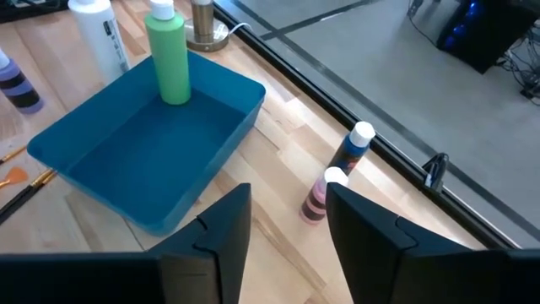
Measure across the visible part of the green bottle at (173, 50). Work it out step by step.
Actual size ≈ 4.9 cm
Endpoints: (151, 54), (187, 49)
Apparent size = √((187 - 151)² + (54 - 49)²) = 36 px
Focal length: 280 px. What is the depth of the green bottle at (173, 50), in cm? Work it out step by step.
Distance from the camera = focal length · actual size / apparent size = 280 · 4.9 / 36 = 38.1 cm
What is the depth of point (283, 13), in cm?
232.3
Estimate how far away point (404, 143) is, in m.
1.681
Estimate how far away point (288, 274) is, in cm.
32.8
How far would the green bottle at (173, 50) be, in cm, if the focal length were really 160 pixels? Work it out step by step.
Distance from the camera = focal length · actual size / apparent size = 160 · 4.9 / 36 = 21.8 cm
